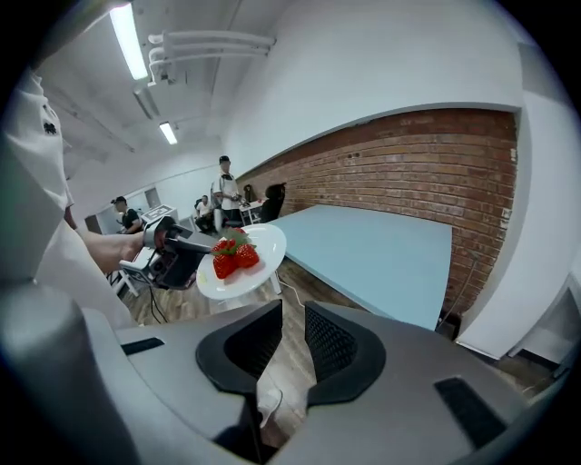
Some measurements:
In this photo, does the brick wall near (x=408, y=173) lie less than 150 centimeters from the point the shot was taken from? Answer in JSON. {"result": true}
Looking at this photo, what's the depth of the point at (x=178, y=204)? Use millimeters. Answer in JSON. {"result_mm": 3381}
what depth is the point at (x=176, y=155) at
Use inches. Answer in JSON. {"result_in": 118.7}
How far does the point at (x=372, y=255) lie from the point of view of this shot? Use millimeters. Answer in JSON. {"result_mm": 502}
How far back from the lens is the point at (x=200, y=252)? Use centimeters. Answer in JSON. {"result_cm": 22.7}
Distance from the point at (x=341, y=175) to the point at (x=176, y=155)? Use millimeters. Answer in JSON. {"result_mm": 4607}
